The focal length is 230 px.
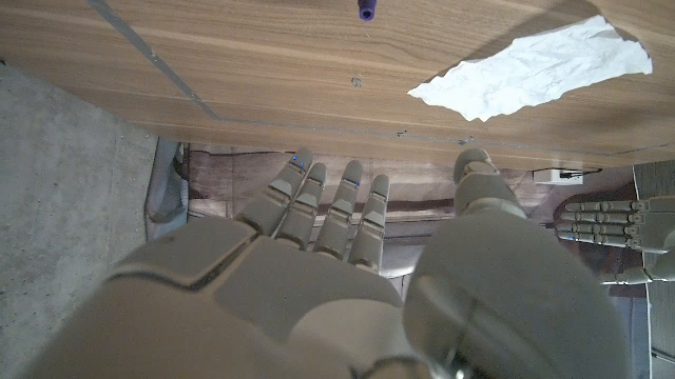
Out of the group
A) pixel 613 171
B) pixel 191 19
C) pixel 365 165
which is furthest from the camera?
pixel 613 171

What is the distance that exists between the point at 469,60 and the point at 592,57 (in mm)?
126

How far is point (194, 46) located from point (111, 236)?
503 millimetres

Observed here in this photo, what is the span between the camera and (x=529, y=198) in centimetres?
93.4

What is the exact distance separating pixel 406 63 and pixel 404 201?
1.893ft

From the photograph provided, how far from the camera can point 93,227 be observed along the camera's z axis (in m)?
0.488

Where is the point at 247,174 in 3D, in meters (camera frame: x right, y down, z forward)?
(-0.315, -0.074, 0.784)

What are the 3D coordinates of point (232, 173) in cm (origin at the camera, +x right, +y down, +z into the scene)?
(-36.5, -7.7, 78.4)

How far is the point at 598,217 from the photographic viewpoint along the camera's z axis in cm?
52.0

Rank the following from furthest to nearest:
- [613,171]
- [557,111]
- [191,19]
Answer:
[613,171] > [557,111] > [191,19]

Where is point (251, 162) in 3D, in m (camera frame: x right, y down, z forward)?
(-0.301, -0.110, 0.784)

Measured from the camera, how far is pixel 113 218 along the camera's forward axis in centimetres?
53.9

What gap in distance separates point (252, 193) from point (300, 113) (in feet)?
1.345

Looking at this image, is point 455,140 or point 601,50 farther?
point 455,140

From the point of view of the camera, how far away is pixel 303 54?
0.282 metres

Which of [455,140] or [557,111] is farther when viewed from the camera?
[455,140]

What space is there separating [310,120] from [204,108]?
8.21 inches

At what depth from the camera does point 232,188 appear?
2.565 ft

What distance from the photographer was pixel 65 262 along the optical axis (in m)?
0.435

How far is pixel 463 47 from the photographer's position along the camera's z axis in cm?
25.9

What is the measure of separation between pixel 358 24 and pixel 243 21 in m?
0.115

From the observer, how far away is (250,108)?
0.451 meters

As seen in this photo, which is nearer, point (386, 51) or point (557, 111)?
point (386, 51)
